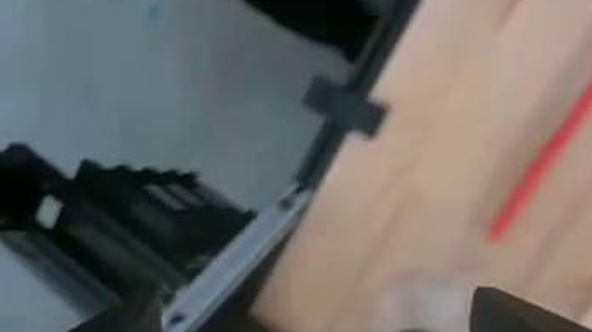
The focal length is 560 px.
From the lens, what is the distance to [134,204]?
484 mm

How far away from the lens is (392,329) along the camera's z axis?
26.4 cm

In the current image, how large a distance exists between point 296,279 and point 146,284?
13.4cm

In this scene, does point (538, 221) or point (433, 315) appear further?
point (538, 221)

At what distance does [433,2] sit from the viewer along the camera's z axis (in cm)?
39.0

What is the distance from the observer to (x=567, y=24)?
359 mm

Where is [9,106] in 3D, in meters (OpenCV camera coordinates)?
(-0.822, -0.168, 1.565)

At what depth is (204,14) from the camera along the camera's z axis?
1.32 metres

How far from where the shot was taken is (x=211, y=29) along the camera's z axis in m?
1.31

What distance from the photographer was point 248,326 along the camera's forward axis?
0.42 meters

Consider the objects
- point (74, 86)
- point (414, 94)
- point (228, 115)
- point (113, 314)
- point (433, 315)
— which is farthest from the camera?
point (74, 86)

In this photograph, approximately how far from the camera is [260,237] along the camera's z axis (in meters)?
0.40

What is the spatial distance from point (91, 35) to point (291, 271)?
123.4cm

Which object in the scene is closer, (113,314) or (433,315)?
(113,314)

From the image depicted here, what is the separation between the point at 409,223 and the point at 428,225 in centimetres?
1.3

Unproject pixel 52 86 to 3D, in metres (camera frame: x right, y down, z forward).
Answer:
(-0.667, -0.216, 1.504)

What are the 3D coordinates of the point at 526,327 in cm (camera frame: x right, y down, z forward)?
(3.6, 2.6, 8.7)

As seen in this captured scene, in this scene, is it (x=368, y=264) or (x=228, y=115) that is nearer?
(x=368, y=264)

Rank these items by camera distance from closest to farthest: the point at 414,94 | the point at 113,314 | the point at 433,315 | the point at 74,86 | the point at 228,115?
the point at 113,314
the point at 433,315
the point at 414,94
the point at 228,115
the point at 74,86

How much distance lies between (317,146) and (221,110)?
0.89 meters

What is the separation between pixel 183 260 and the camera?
44.6 cm

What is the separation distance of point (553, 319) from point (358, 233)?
0.32m

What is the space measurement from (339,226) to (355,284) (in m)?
0.04
